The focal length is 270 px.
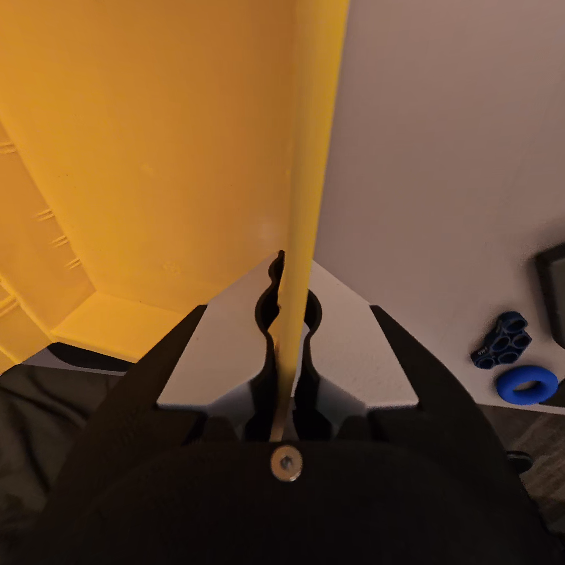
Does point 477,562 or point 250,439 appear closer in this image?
point 477,562

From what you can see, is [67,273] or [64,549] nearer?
[64,549]

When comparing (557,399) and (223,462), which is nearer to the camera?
(223,462)

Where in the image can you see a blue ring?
[527, 385]

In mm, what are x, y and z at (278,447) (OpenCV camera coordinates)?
(-1, 32, 53)

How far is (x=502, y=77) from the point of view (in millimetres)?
182

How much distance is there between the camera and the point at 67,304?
228 mm

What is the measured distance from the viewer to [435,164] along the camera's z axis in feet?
0.714

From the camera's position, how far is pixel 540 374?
12.90 inches

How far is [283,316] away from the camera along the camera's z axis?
85 mm

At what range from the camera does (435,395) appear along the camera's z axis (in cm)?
6.5

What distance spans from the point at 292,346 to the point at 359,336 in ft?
0.071

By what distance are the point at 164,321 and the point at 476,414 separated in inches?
8.81

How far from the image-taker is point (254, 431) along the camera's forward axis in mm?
110

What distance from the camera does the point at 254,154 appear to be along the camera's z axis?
0.133 m

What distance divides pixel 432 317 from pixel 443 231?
0.363 ft

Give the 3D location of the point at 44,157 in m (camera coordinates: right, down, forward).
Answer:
(-0.143, -0.075, 0.166)

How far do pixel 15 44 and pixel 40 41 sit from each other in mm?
15
